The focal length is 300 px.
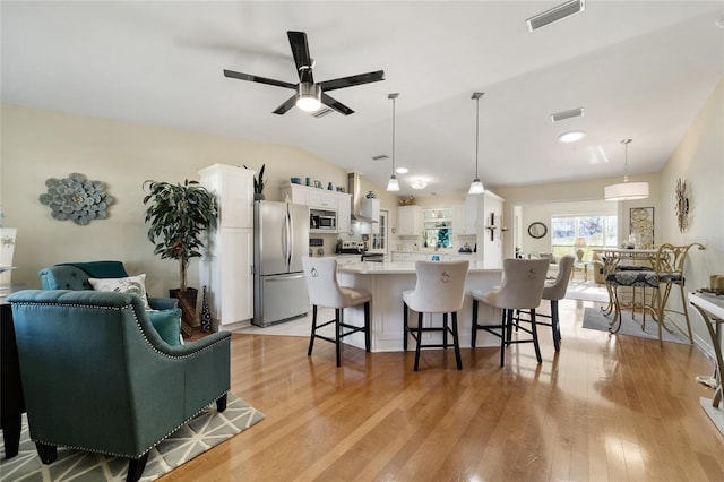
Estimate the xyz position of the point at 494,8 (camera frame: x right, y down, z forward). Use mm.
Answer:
(1043, -1824, 2326)

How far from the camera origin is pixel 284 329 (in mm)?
4195

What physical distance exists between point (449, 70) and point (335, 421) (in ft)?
11.5

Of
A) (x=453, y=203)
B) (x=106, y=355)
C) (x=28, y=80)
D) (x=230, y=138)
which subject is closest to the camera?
(x=106, y=355)

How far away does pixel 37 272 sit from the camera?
11.0ft

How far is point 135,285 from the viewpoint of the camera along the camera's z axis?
3.22 m

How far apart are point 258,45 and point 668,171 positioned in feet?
22.8

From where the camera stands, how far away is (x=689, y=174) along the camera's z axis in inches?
161

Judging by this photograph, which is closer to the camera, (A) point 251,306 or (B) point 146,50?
(B) point 146,50

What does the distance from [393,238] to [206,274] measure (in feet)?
17.0

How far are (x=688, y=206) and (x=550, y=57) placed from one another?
3136 mm

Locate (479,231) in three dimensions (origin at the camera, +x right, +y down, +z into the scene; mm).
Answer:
(2656, -218, 6723)

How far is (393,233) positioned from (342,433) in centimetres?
667

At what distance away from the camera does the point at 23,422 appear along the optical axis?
2105mm

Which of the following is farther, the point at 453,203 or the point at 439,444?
the point at 453,203

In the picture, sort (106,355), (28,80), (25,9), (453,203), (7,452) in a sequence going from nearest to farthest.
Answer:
(106,355), (7,452), (25,9), (28,80), (453,203)

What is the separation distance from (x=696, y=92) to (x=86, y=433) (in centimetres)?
636

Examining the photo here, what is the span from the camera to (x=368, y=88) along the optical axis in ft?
11.8

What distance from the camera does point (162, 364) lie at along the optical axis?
1.63 meters

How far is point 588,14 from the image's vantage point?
2.43 m

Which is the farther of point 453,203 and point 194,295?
point 453,203

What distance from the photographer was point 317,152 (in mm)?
5902

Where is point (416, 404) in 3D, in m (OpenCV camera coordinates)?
(0.42, 1.26, 2.28)
